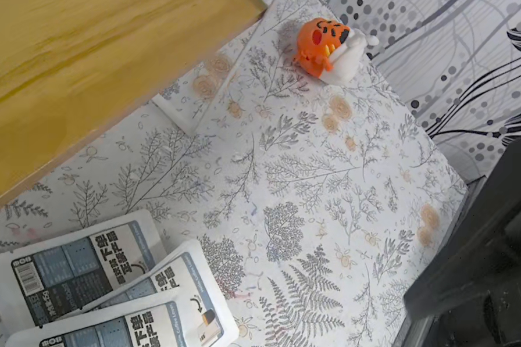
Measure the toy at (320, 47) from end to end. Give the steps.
Real size ≈ 8.7 cm
Edge pixels: (297, 39), (359, 63)
Size in the image = sqrt((359 - 297)^2 + (63 - 39)^2) = 66 px
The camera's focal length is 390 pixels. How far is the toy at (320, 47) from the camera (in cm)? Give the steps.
Distance = focal length * real size / size in the image = 390 * 8.7 / 66 = 51.4 cm
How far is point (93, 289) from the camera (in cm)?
30.6
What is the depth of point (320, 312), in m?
0.428
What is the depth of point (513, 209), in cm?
15.0
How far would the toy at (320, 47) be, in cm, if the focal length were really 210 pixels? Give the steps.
Distance = focal length * real size / size in the image = 210 * 8.7 / 66 = 27.7 cm
